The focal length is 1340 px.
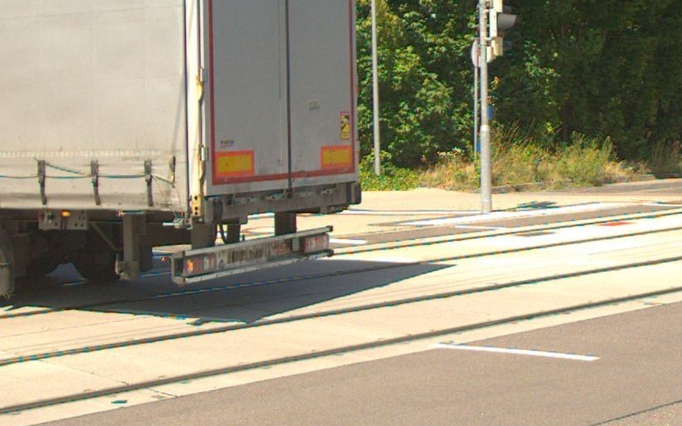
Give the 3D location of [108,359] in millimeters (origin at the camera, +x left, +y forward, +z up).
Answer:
(1623, 9541, -972)

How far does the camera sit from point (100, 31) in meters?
11.1

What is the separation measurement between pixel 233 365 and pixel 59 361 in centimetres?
128

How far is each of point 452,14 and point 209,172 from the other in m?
18.8

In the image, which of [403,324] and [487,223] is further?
[487,223]

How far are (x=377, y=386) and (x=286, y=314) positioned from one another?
3405 millimetres

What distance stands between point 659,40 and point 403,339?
23988 millimetres

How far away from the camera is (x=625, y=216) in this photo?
19.9 meters

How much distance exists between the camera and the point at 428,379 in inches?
334

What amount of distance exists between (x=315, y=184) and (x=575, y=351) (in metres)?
3.22

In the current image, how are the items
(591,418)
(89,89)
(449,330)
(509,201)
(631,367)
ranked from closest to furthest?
(591,418)
(631,367)
(449,330)
(89,89)
(509,201)

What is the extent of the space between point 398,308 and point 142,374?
3.11 m

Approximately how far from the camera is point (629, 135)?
32698 mm

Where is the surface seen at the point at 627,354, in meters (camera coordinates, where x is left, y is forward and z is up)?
(-1.90, 8.86, -0.89)

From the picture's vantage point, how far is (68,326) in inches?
439

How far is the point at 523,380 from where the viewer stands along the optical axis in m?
8.09

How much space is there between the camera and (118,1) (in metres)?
10.9

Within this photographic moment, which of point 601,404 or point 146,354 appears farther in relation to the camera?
point 146,354

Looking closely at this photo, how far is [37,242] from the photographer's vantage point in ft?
39.4

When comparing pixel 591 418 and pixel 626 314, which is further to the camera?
pixel 626 314

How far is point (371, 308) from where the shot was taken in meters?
11.6

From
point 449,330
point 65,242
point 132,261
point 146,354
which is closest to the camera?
point 146,354

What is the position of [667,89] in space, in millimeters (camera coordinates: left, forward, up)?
(-8308, 33523, 2965)
